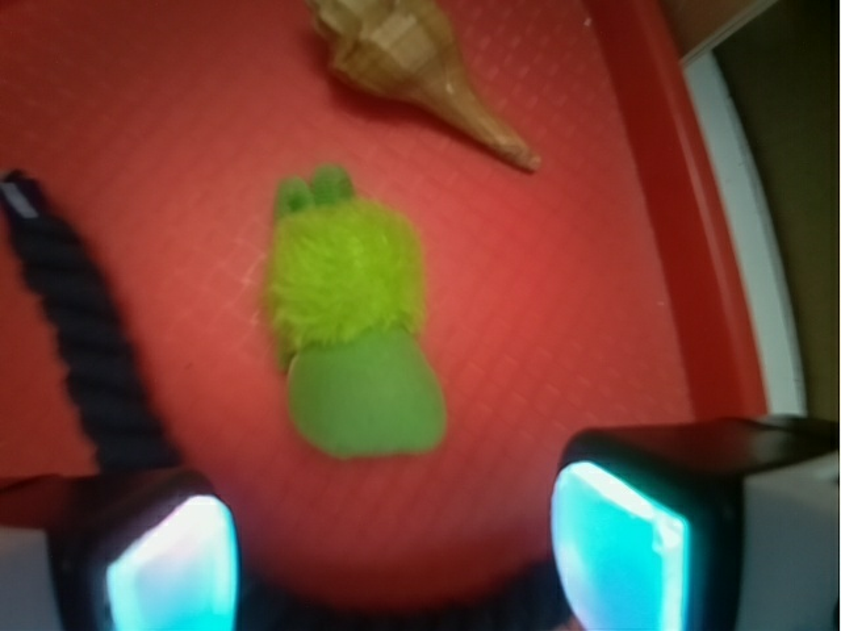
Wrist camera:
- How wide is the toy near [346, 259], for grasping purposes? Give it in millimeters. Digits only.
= 35
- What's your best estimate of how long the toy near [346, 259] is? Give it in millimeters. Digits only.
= 73
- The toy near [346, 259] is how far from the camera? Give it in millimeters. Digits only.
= 92
